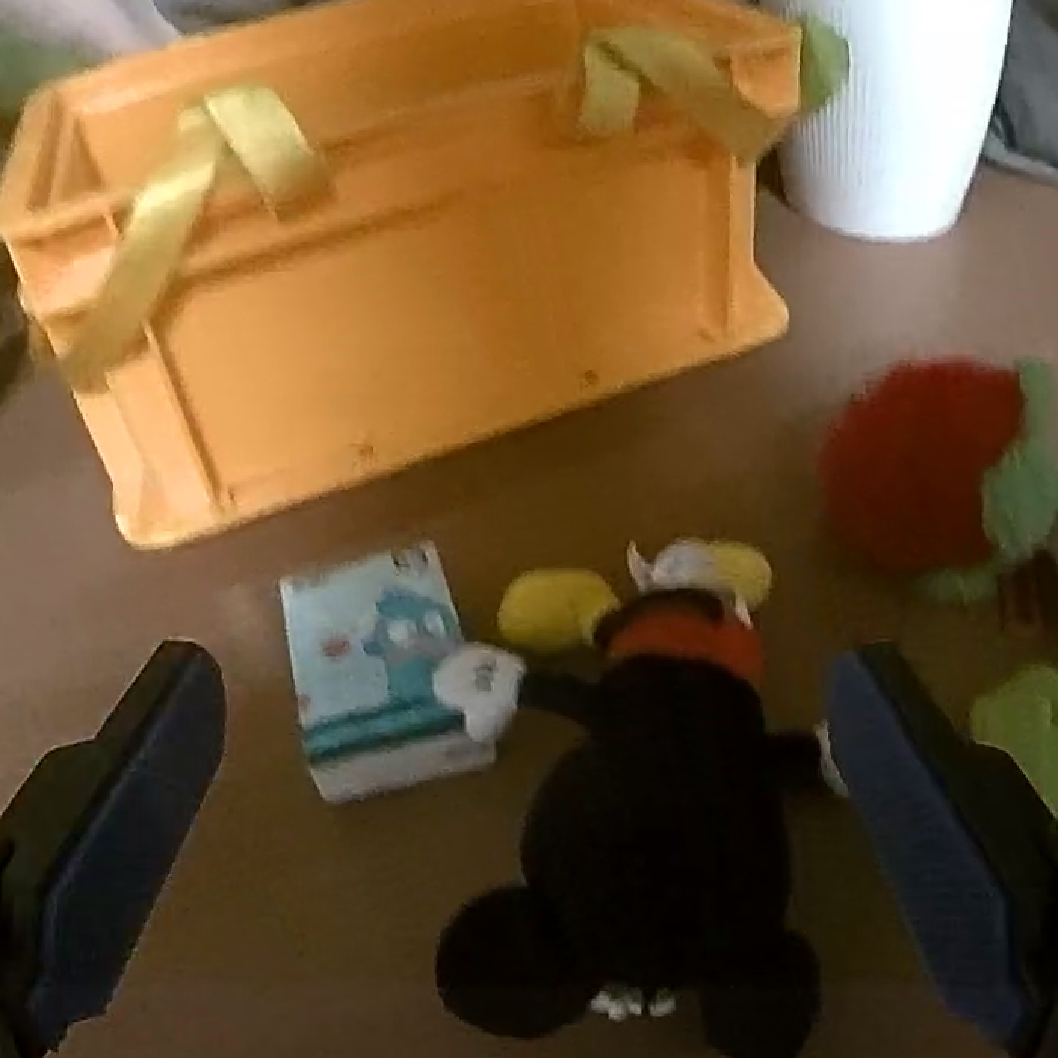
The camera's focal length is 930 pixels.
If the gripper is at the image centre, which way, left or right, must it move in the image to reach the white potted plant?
right
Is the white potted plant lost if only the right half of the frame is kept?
no
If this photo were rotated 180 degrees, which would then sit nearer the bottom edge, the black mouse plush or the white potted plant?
the white potted plant
